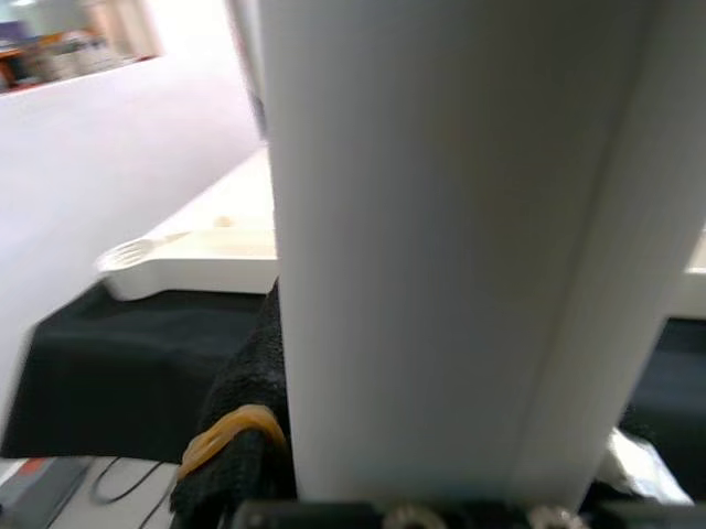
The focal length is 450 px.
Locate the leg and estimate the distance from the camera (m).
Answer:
(463, 244), 0.048 m

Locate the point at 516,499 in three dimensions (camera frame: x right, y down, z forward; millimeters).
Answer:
(25, 36, 67)

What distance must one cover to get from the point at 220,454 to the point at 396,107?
0.177 ft

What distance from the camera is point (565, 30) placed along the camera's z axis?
39 millimetres

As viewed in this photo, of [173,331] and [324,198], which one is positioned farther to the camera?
[173,331]

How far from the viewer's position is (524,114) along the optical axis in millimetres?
42

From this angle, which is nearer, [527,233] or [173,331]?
[527,233]

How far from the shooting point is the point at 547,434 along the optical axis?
62 mm

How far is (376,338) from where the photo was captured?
0.056 m

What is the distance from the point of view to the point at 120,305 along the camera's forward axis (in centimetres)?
35.6

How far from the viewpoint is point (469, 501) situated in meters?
0.067

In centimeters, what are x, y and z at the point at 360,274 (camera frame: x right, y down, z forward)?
(0.1, 0.1, 5.3)

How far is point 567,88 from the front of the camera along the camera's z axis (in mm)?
41

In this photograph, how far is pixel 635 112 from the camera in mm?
42

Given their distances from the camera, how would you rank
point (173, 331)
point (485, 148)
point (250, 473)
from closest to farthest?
point (485, 148), point (250, 473), point (173, 331)

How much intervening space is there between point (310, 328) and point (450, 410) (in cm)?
2.1

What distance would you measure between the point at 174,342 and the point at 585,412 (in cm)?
29.2
